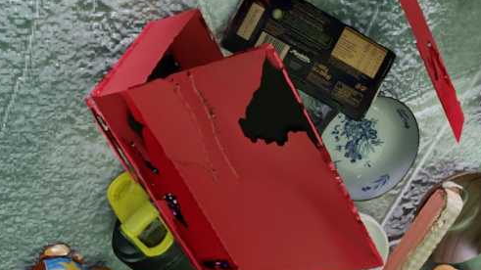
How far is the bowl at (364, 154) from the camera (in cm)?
89.9
